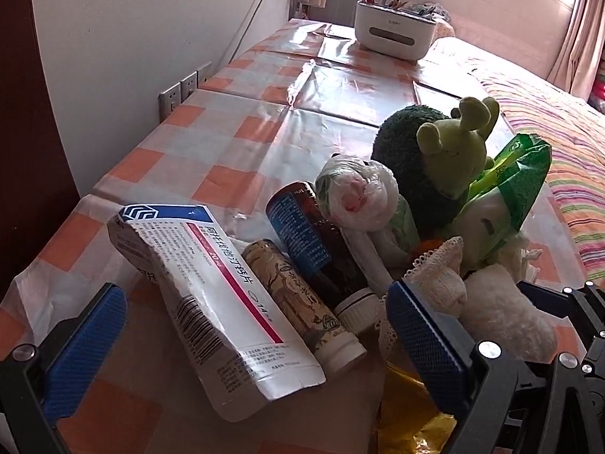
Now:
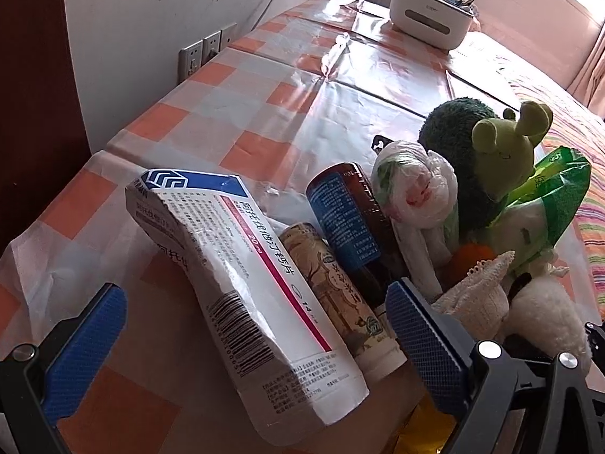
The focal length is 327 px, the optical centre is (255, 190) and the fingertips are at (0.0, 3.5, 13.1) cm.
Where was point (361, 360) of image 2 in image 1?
[320, 353]
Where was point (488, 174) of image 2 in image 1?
[439, 174]
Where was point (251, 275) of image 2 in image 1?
[209, 285]
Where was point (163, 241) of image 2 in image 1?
[141, 266]
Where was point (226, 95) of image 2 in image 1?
[197, 134]
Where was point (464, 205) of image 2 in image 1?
[418, 206]
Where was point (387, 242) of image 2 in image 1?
[338, 248]
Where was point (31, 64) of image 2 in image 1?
[18, 123]
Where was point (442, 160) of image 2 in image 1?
[380, 167]
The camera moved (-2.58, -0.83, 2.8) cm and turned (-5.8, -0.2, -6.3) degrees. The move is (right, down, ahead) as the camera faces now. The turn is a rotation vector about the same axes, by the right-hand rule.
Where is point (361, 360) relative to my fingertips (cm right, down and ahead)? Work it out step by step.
Match in image 1: (320, 353)
Lens distortion: too large to triangulate
Depth by eye ≈ 14.1 cm
Right of the camera ≈ 5.3 cm
Down from the camera ≈ 8.4 cm
Offset = (right, down, depth) - fingertips = (5.3, 8.4, 14.1) - (0.0, 3.5, 13.1) = (5.3, 4.9, 1.0) cm
Would the fingertips close on that exact spot? no
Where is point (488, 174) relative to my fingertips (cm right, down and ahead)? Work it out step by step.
Match in image 1: (439, 174)
Lens distortion: too large to triangulate
Depth by eye ≈ 19.8 cm
Right of the camera ≈ 17.3 cm
Down from the camera ≈ -1.2 cm
Offset = (right, down, depth) - fingertips = (17.3, -1.2, 19.8) - (0.0, 3.5, 13.1) = (17.3, -4.7, 6.7) cm
Would the fingertips close on that exact spot? no
